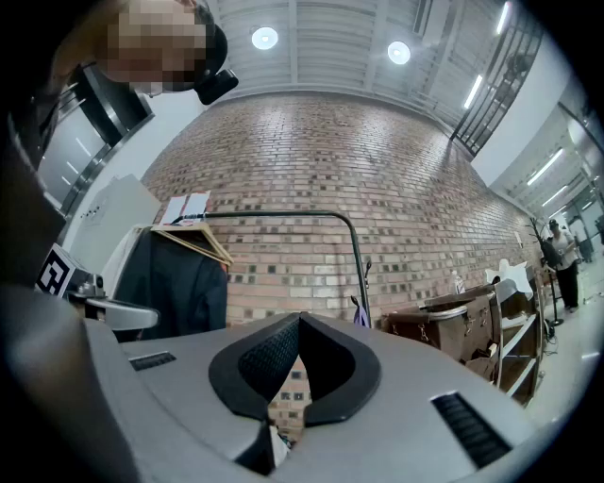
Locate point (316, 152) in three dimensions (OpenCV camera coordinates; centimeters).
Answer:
(13.6, -86.4, 127.4)

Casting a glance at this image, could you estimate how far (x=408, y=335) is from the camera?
1.453 feet

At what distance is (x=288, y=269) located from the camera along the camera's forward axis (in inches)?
31.13

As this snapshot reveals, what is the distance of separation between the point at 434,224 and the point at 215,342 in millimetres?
1479

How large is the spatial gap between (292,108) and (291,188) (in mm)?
1994

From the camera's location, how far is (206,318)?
0.532 m

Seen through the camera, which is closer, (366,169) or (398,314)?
(398,314)

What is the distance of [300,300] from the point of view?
72.0 cm

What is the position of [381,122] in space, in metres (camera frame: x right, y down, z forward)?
(1.324, -1.984, 1.813)

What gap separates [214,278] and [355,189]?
1134 mm

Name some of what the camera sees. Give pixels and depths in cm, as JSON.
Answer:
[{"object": "rack post", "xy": [358, 264], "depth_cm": 57.2}]

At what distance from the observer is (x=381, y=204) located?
1007mm

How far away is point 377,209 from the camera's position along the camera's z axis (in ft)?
3.227

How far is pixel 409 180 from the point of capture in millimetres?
1159

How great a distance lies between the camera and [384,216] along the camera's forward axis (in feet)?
3.147

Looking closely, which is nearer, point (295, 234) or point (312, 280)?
point (312, 280)

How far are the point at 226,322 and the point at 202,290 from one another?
21.5 cm

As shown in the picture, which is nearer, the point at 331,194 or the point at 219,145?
the point at 331,194
